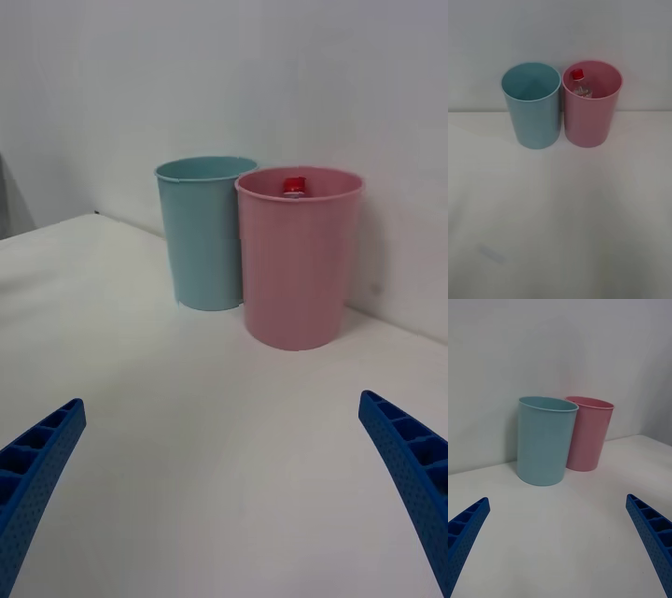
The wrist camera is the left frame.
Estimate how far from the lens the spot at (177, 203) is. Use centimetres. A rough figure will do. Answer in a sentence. The camera is separated from the spot at (177, 203) by 54 cm.
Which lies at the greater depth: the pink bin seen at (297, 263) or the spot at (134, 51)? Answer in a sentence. For the pink bin seen at (297, 263) versus the spot at (134, 51), the deeper object is the spot at (134, 51).
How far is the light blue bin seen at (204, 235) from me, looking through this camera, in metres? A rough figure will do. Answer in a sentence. The distance between the lens and the light blue bin seen at (204, 235) is 0.55 m.
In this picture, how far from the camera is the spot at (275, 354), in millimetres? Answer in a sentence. Relative to the camera, the spot at (275, 354) sits at a depth of 527 mm.
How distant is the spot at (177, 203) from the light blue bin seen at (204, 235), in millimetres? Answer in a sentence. Taking depth into account, the light blue bin seen at (204, 235) and the spot at (177, 203) are 60 mm apart.
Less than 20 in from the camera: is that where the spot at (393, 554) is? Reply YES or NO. YES
